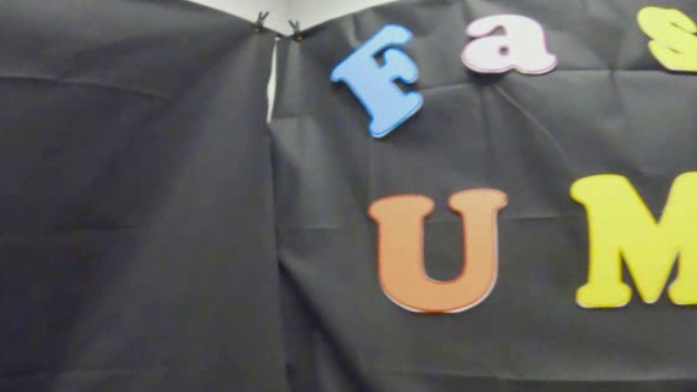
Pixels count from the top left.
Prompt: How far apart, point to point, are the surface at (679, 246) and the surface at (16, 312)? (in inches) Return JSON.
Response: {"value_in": 55.2}

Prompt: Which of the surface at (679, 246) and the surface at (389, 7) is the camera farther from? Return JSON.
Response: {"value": "surface at (389, 7)"}

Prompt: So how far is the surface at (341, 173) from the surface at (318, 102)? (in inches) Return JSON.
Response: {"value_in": 11.1}

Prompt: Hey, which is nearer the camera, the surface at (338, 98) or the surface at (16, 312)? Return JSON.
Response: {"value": "surface at (16, 312)"}

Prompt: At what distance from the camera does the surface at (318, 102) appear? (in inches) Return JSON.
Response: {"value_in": 45.8}

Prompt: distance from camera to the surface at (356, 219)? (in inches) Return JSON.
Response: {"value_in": 40.3}

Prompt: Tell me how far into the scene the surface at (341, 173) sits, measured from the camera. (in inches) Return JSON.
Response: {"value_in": 42.3}

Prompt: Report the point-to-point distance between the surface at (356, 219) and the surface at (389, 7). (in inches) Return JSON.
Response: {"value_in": 30.5}

